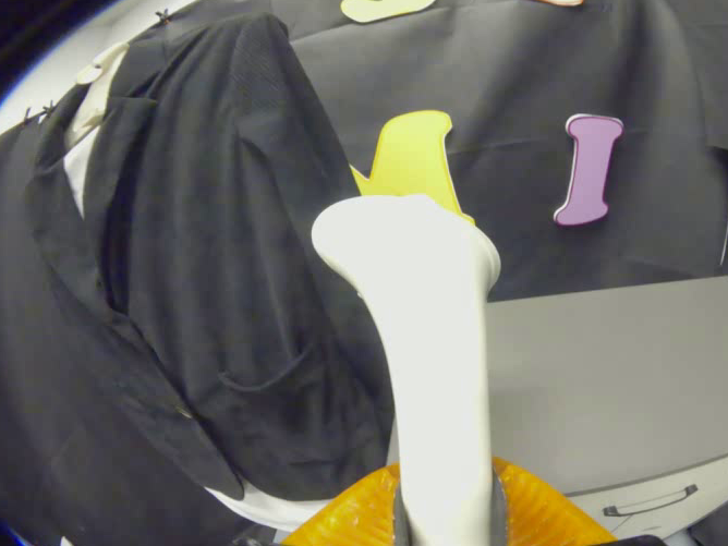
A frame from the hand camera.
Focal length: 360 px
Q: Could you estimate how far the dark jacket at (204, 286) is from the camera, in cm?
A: 29.4 cm
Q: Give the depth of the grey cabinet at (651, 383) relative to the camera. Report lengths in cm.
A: 24.5 cm
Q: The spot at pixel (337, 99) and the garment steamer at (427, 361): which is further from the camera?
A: the spot at pixel (337, 99)
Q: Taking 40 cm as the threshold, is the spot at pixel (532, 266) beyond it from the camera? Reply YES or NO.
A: YES
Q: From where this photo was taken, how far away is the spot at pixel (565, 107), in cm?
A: 54.4 cm
